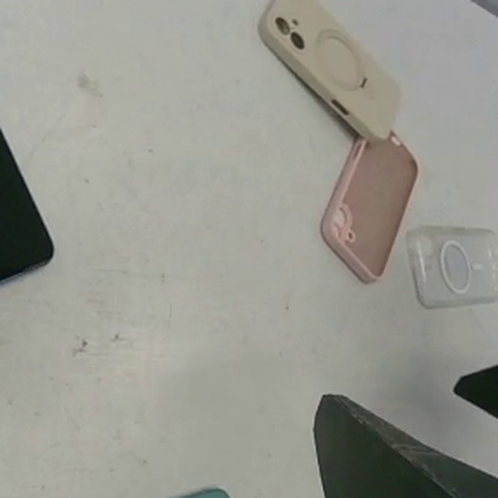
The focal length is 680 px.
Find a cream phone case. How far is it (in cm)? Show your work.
Pixel: (297, 28)
Edge pixels: (271, 3), (392, 123)
Span in the image = √((392 - 271)² + (123 - 3)²) = 170 px
Physical span ≈ 15.1 cm
Depth = focal length × physical span / span in the image = 680 × 15.1 / 170 = 60.4 cm
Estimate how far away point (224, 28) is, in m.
0.529
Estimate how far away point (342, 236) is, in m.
0.565
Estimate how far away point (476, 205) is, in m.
0.715
